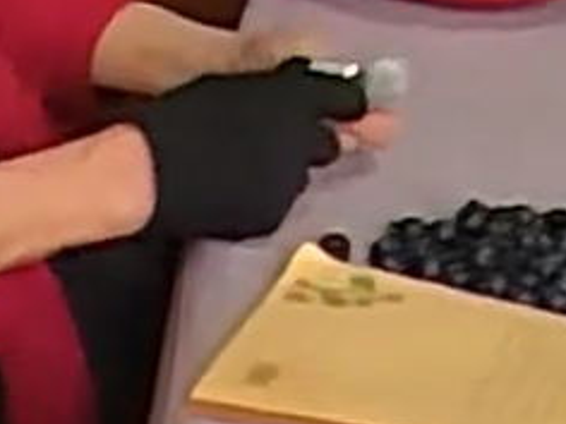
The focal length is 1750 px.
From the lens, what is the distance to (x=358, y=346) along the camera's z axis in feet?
2.47

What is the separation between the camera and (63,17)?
3.589 ft

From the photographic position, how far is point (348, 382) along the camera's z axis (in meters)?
0.72

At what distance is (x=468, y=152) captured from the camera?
98.9 cm

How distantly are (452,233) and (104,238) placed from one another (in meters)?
0.17

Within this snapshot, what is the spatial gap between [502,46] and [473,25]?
51mm

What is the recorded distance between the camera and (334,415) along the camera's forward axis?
0.70m

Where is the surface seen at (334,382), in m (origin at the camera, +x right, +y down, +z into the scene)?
(0.021, 0.069, 0.717)

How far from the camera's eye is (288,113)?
2.937 ft

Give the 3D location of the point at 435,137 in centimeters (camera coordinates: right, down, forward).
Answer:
(8.5, -4.1, 97.6)

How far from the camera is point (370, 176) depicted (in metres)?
0.95

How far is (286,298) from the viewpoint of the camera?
790 mm

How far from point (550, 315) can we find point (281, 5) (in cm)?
48.5

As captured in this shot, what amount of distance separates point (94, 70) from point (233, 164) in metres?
0.20

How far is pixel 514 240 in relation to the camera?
864mm

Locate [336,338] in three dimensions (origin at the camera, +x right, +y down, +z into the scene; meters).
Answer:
(0.023, 0.055, 0.755)
